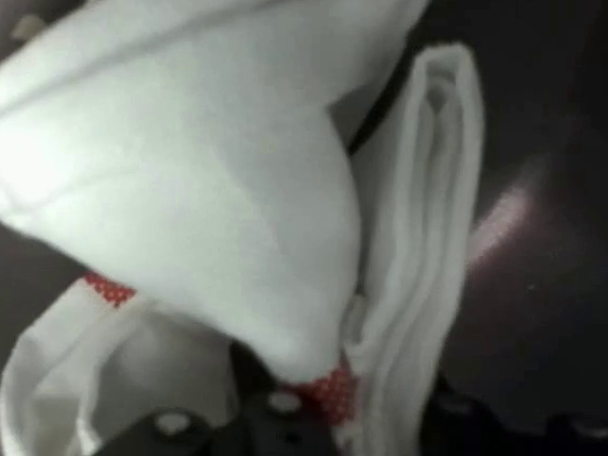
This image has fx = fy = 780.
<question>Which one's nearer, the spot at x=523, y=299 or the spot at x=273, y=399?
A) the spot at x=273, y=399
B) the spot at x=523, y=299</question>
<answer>A</answer>
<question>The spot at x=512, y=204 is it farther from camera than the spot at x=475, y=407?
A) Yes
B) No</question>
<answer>A</answer>
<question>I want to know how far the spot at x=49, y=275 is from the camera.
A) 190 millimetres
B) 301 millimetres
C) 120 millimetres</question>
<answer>A</answer>
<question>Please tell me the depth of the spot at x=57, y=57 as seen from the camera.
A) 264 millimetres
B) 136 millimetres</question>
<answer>B</answer>
